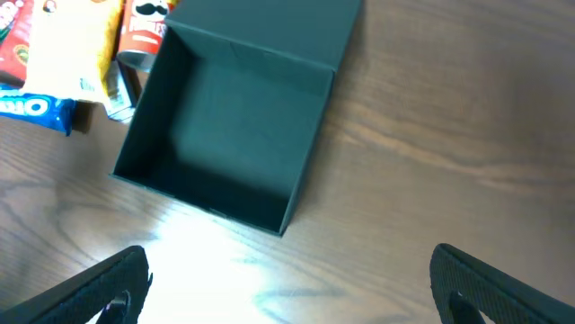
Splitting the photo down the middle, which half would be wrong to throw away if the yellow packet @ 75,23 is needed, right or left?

left

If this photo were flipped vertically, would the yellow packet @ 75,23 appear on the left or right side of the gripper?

left

